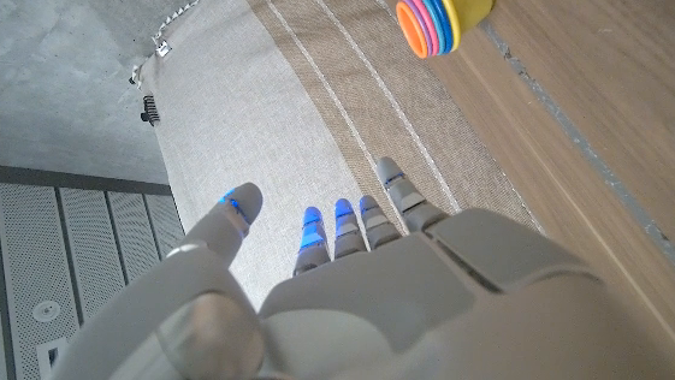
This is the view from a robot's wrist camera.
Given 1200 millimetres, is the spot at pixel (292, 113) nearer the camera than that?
Yes.

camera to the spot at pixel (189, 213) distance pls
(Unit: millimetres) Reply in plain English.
Around 826 millimetres.

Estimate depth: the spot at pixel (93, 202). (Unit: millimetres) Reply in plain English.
1250 millimetres or so.

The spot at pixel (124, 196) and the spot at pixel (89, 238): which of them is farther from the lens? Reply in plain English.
Looks like the spot at pixel (124, 196).

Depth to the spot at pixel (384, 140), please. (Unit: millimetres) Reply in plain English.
Roughly 619 millimetres from the viewpoint.

